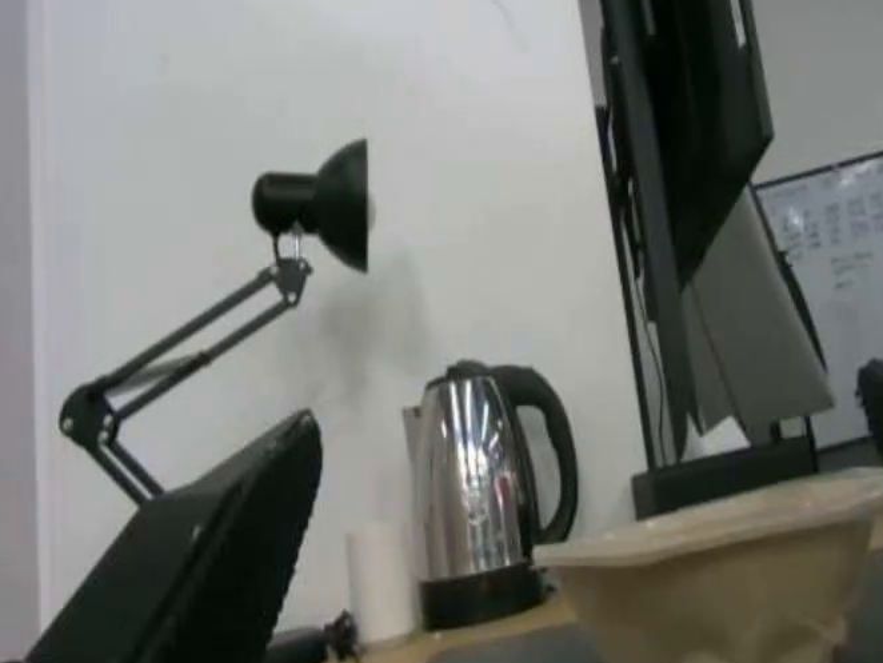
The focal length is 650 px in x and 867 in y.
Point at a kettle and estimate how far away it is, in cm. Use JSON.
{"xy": [476, 512], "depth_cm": 74.4}
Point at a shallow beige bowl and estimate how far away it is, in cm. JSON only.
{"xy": [716, 603], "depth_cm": 28.3}
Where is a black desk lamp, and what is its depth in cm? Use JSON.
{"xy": [326, 203], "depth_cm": 73.2}
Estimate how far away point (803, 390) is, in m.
1.866
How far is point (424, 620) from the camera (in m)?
0.757
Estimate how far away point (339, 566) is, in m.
0.891
